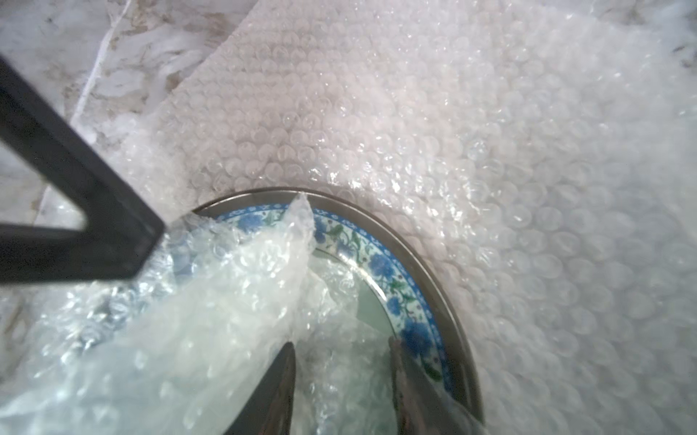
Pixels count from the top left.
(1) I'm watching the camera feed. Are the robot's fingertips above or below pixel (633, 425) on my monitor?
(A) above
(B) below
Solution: A
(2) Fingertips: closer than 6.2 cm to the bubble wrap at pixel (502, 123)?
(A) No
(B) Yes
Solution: A
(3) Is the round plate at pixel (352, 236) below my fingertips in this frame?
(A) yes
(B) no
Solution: B
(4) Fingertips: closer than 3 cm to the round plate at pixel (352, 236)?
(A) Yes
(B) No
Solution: B
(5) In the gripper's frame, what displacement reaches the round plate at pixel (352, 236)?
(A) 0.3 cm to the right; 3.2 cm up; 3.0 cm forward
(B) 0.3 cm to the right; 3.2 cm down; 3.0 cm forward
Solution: A
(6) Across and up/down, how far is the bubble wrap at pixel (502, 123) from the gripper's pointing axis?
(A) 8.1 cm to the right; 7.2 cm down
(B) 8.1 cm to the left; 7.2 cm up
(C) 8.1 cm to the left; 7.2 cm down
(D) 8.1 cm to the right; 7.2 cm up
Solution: D
